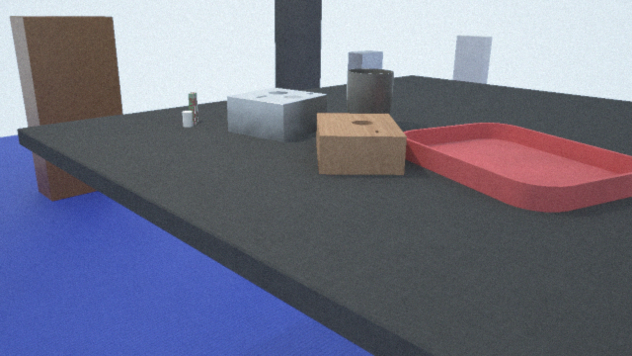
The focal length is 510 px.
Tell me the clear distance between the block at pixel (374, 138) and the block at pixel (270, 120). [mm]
52

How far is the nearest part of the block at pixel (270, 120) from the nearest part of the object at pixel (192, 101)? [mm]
85

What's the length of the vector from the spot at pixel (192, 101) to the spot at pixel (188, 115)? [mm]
31

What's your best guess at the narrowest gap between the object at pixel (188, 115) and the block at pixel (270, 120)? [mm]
78

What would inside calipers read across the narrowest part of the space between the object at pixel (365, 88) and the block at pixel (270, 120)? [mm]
34

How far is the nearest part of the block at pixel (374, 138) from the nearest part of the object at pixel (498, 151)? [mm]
11

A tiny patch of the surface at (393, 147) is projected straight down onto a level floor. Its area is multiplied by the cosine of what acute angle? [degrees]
90

